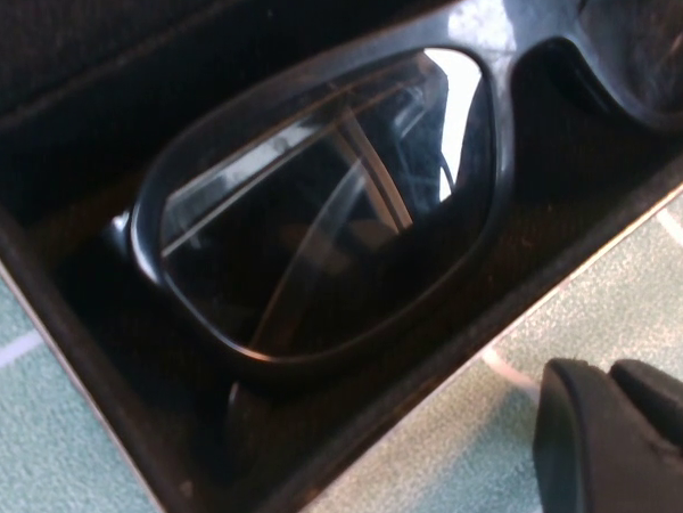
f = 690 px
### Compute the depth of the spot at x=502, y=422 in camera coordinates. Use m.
0.123 meters.

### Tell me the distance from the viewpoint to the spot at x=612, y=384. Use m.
0.101 meters.

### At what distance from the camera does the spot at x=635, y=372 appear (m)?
0.108 meters.

